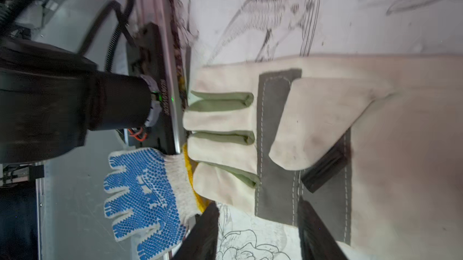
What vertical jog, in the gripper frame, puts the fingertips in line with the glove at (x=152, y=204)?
Down 128 mm.
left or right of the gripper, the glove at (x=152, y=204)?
left
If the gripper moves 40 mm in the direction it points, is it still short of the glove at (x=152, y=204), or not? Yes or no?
Yes.
